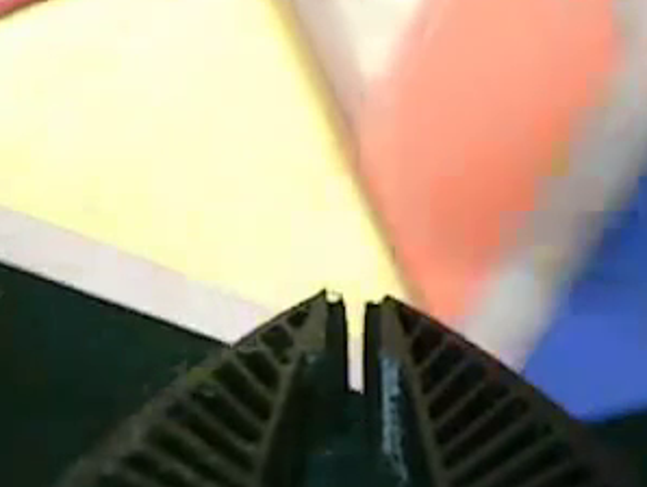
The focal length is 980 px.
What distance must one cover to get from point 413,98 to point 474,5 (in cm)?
1.5

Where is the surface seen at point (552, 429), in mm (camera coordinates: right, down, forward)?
(24, 20, 104)

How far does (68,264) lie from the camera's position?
5.87 inches

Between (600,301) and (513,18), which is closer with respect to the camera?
(513,18)

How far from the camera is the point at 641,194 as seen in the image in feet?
0.435

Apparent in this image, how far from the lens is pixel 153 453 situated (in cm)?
10.1

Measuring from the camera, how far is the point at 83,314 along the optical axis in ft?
0.514

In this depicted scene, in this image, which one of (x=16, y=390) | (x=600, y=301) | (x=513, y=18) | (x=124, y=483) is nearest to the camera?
(x=124, y=483)

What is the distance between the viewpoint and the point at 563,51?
12.3 cm

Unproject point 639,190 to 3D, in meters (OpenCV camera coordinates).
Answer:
(0.043, -0.007, 0.132)

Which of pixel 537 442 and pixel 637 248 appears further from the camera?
pixel 637 248

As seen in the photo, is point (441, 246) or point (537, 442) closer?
point (537, 442)

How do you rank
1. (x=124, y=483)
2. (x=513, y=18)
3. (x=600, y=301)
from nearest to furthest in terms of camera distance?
(x=124, y=483) → (x=513, y=18) → (x=600, y=301)

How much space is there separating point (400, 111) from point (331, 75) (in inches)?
0.41

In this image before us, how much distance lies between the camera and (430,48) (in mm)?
125

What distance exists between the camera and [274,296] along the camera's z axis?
147mm

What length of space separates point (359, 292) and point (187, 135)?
3.3 cm

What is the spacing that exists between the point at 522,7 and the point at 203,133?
0.046 meters

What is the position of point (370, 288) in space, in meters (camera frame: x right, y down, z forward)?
(0.007, 0.006, 0.144)

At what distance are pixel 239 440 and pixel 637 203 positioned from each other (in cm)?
6.5

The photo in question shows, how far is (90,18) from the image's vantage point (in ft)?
0.418

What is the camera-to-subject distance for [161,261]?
14.6 centimetres

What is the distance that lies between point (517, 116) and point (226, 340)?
5.7 cm
